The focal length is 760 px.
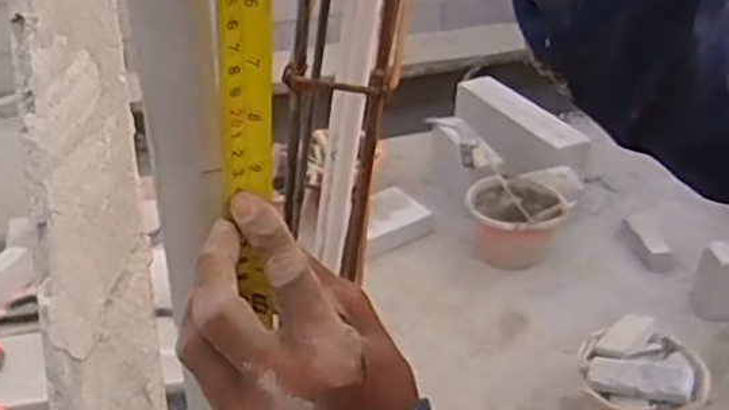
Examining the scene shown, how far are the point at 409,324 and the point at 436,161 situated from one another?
85.1cm

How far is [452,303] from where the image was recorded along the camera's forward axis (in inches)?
92.97

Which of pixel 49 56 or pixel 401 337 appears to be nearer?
pixel 49 56

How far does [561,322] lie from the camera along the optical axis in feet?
7.474

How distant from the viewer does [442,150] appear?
2932 mm

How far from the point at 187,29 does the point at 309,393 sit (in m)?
0.165

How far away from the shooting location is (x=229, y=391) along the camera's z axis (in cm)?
32.3

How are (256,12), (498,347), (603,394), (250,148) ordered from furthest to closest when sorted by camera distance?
(498,347), (603,394), (250,148), (256,12)

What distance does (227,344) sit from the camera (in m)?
0.312

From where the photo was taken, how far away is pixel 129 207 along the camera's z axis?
0.128 m

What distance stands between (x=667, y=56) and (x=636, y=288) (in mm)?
2129

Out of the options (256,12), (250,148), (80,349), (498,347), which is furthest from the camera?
(498,347)

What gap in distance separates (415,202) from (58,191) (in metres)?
2.569

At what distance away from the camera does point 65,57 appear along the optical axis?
0.128 m

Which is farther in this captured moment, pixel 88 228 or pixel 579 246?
pixel 579 246

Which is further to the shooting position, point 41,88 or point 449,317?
point 449,317

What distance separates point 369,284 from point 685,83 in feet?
6.908

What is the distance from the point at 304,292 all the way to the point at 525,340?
6.577 feet

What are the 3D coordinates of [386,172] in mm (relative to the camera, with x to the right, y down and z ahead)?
(81, -123, 2912)

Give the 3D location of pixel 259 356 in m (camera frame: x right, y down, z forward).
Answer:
(-0.044, 0.063, 0.314)

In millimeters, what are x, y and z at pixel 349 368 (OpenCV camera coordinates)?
(-6, 68, 314)

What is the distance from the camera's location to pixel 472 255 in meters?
2.512

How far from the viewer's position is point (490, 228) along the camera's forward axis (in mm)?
2463
